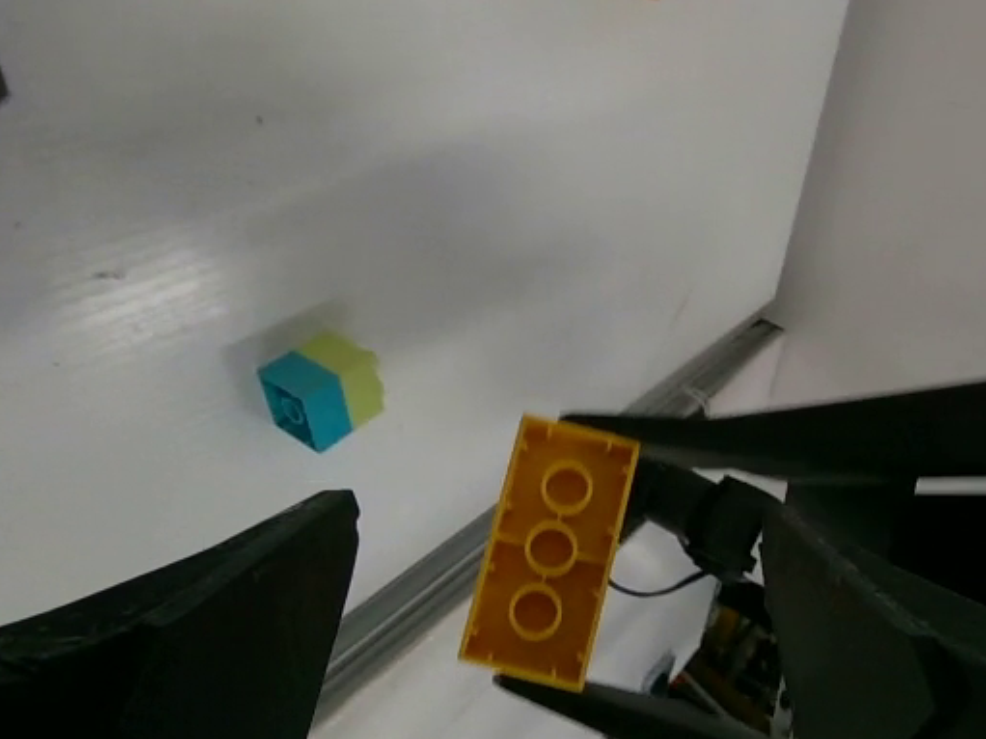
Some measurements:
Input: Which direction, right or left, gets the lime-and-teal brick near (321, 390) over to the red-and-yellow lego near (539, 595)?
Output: right
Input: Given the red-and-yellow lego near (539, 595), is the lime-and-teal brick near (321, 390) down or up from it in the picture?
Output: up
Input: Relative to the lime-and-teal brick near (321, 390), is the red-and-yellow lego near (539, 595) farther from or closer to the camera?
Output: closer
